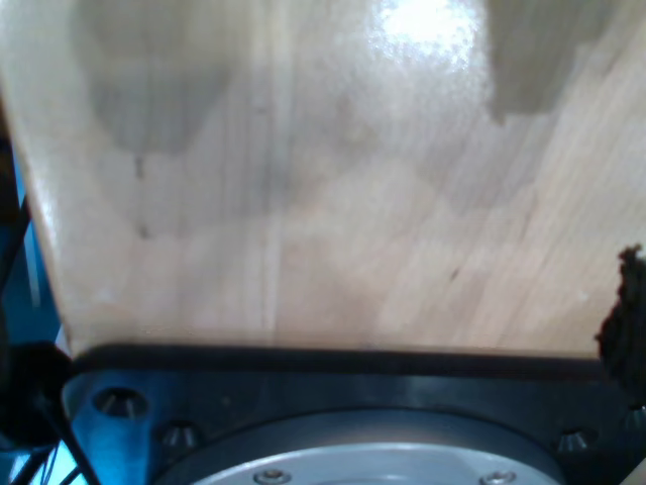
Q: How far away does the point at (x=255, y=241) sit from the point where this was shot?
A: That's 11.5 centimeters.
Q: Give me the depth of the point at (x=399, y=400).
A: Somewhere near 14.2 centimeters.
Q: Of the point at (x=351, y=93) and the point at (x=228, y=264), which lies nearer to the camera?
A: The point at (x=351, y=93) sits closer.
